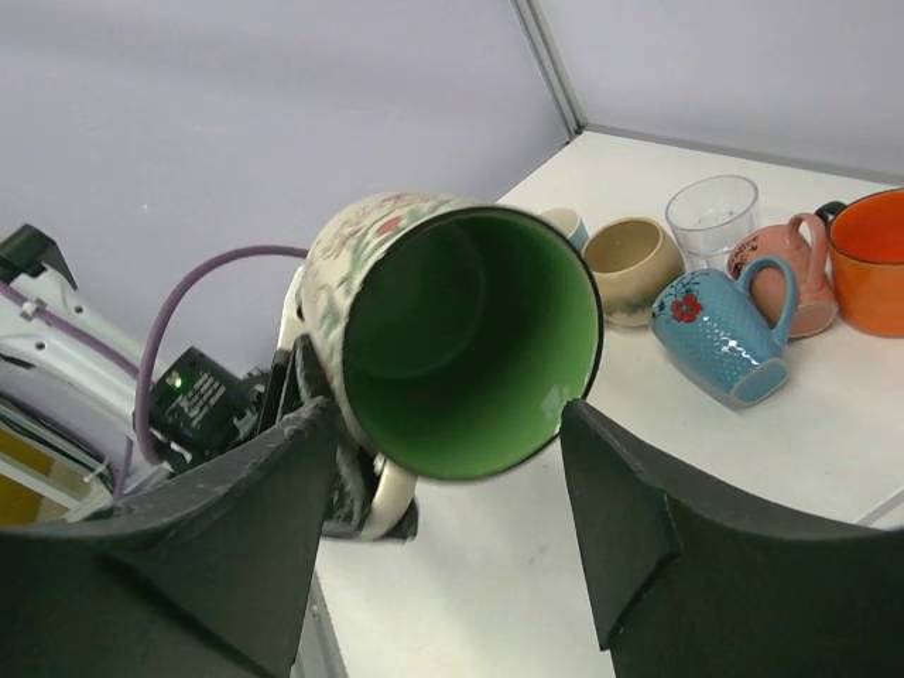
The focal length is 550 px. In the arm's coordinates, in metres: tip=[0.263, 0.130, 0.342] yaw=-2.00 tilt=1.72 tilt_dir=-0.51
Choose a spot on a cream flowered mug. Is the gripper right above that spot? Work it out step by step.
Cream flowered mug: at (449, 310)
Going straight down, the gripper lands: below the picture
Error right in the picture: about -0.028 m
Error up in the picture: about 0.119 m
Picture right, in the arm's axes = (cos(yaw), sin(yaw)) = (cos(-2.00), sin(-2.00)) = (-0.416, -0.909)
Picture up, in the arm's axes = (-sin(yaw), cos(yaw)) = (0.909, -0.416)
Move = error right * picture right + error up * picture up = -0.028 * (-0.416, -0.909) + 0.119 * (0.909, -0.416) = (0.120, -0.024) m
Target = tip + move = (0.263, 0.130) + (0.120, -0.024) = (0.383, 0.106) m
Length of the move = sqrt(0.120^2 + (-0.024)^2) = 0.122 m
Lined up (within 0.02 m)? 0.122 >= 0.02, so no
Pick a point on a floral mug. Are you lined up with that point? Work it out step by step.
Floral mug: at (711, 328)
Going straight down, the gripper lands: below the picture
Error right in the picture: about 0.103 m
Error up in the picture: about 0.246 m
Picture right, in the arm's axes = (cos(yaw), sin(yaw)) = (cos(-2.00), sin(-2.00)) = (-0.416, -0.909)
Picture up, in the arm's axes = (-sin(yaw), cos(yaw)) = (0.909, -0.416)
Move = error right * picture right + error up * picture up = 0.103 * (-0.416, -0.909) + 0.246 * (0.909, -0.416) = (0.181, -0.196) m
Target = tip + move = (0.263, 0.130) + (0.181, -0.196) = (0.444, -0.066) m
Length of the move = sqrt(0.181^2 + (-0.196)^2) = 0.267 m
Lined up (within 0.02 m)? 0.267 >= 0.02, so no
